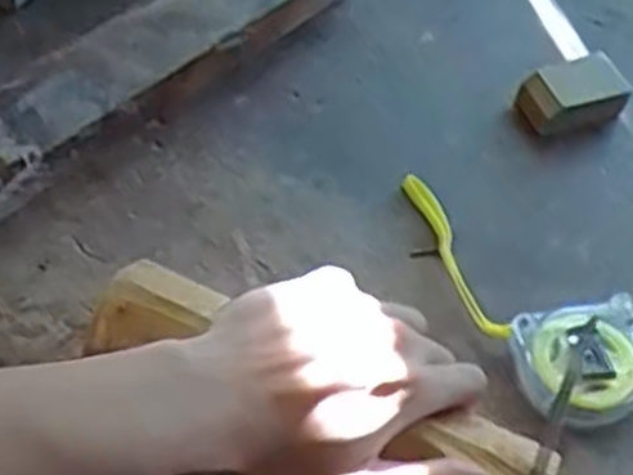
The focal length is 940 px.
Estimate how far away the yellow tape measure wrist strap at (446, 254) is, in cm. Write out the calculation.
Edge pixels: (407, 175), (500, 339)
True span ≈ 11.0 cm
Span in the image = √((500 - 407)² + (339 - 175)²) = 189 px
Depth = focal length × true span / span in the image = 940 × 11.0 / 189 = 54.7 cm
